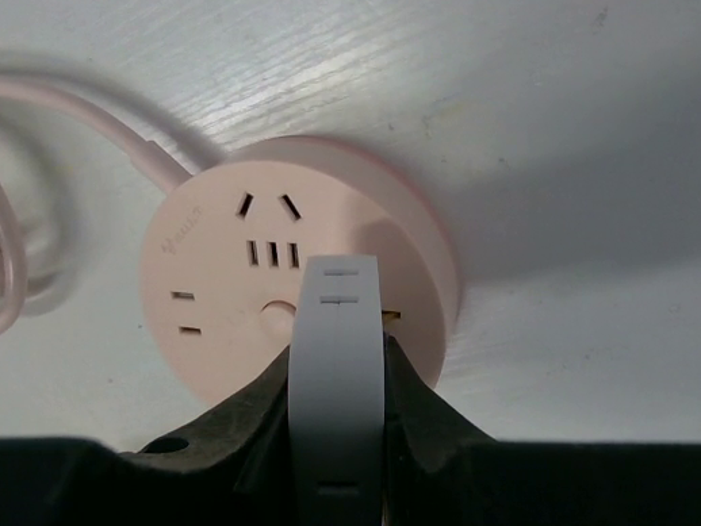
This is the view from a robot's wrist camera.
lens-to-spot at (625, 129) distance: 0.139 metres
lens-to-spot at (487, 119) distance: 0.148 metres
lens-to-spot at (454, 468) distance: 0.032 metres
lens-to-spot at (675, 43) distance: 0.129 metres
